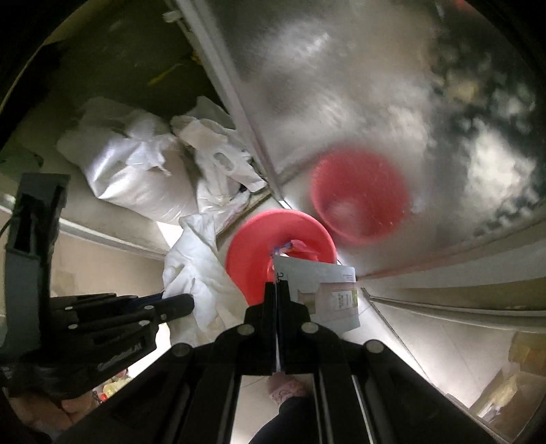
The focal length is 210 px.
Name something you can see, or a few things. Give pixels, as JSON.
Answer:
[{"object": "paper card", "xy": [328, 294]}]

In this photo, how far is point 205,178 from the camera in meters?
0.489

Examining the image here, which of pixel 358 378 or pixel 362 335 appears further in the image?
pixel 362 335

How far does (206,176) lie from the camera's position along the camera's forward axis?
48.0 centimetres

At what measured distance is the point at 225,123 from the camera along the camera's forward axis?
360mm

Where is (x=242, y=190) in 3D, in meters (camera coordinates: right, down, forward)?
(-0.082, -0.119, 0.546)

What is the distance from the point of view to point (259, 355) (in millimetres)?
69

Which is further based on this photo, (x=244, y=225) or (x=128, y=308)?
(x=244, y=225)

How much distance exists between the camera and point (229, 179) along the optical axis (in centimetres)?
48.7

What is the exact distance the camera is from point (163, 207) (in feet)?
1.422

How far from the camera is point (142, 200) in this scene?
369 mm

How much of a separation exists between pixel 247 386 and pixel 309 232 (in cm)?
54.8

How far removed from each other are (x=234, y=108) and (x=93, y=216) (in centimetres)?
33.9

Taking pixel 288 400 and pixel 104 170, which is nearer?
pixel 104 170

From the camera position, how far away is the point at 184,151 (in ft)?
1.292

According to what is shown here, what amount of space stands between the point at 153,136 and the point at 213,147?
13.4 centimetres

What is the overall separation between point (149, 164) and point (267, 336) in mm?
365

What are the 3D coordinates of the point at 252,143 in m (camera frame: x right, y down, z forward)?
(-0.035, -0.151, 0.322)
